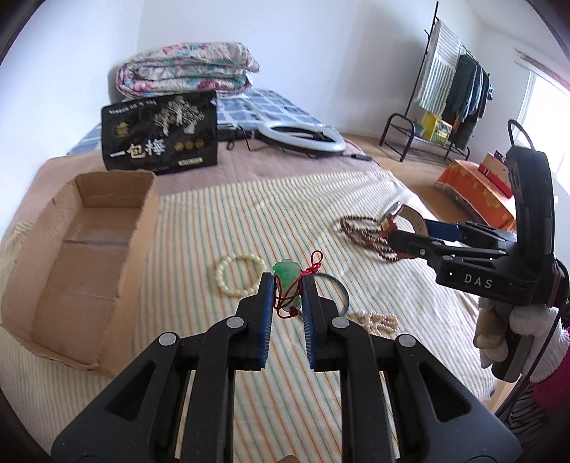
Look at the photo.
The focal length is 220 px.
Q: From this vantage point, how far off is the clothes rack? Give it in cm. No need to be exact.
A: 141 cm.
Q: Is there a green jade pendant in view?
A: Yes.
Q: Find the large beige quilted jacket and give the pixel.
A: No large beige quilted jacket in view.
